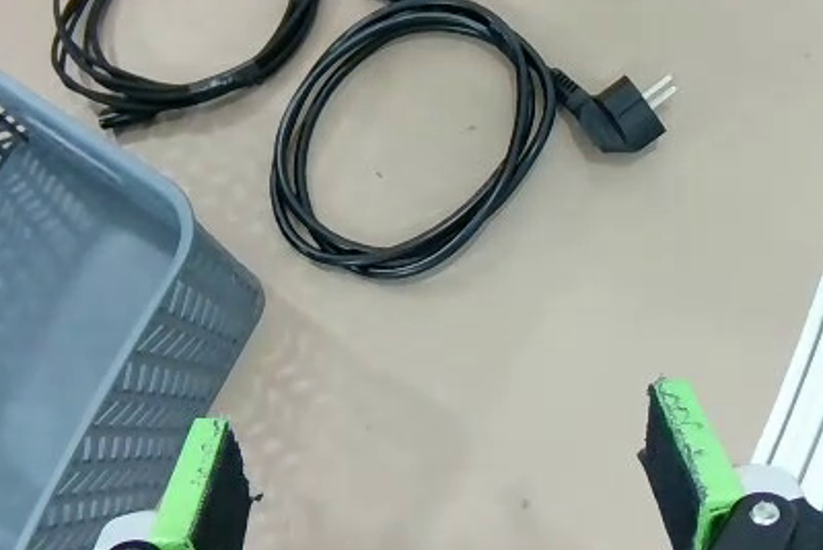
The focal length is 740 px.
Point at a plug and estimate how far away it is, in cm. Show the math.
Pixel: (620, 122)
Edges: (612, 151), (616, 82)
Apparent span = sqrt((616 - 612)**2 + (151 - 82)**2) = 69 px
Actual span ~ 3.6 cm
Depth = focal length * actual span / apparent span = 740 * 3.6 / 69 = 38.6 cm
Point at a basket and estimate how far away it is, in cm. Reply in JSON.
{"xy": [17, 318], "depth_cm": 38.3}
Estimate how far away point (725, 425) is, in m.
0.345
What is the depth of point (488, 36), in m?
0.408
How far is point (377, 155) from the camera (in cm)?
40.1
